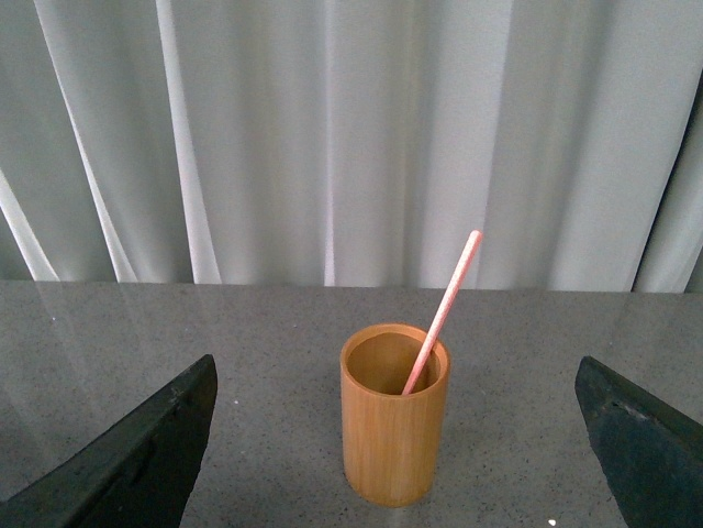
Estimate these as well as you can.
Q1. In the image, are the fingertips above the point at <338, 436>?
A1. Yes.

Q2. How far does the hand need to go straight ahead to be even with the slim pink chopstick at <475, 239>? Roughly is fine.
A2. About 20 centimeters.

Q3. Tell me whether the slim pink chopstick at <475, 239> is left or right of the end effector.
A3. I'm going with right.

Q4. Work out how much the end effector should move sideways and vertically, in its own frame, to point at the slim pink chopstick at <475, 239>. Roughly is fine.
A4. You'd move 8 centimeters to the right and 7 centimeters down.

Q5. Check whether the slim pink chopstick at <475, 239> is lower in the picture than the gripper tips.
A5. No.

